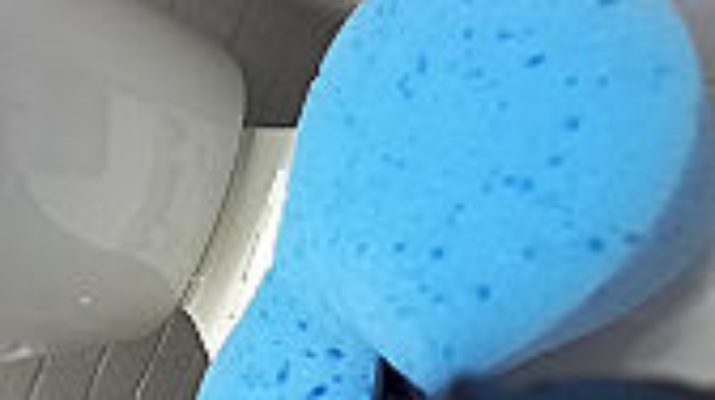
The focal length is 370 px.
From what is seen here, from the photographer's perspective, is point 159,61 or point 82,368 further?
point 82,368

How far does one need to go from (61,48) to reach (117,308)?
0.758ft

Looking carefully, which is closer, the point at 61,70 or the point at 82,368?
the point at 61,70

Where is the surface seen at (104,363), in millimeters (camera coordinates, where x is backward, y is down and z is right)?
(-614, 267, -405)

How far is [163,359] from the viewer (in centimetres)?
67.9

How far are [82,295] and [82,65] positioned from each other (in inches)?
7.64

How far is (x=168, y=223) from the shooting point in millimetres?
340

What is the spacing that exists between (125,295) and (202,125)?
17.6 centimetres

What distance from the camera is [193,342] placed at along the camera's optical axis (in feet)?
2.298

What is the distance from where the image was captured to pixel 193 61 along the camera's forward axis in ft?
1.095

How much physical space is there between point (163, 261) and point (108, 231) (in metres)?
0.060

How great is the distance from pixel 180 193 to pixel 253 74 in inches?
9.91

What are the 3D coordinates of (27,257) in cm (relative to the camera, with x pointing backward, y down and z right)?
(-28.1, 4.1, -24.3)

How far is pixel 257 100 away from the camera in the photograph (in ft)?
1.761

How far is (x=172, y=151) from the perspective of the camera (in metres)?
0.324

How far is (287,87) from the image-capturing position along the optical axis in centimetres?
55.3

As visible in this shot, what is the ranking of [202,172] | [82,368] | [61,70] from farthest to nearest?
1. [82,368]
2. [202,172]
3. [61,70]

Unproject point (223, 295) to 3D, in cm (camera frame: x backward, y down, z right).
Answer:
(-36.4, 9.1, -12.1)

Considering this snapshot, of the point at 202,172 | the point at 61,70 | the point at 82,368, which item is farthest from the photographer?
the point at 82,368

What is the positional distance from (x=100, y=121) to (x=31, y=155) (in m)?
0.049

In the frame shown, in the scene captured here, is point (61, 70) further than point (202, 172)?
No

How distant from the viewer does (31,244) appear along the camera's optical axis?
0.278m

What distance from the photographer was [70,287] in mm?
313
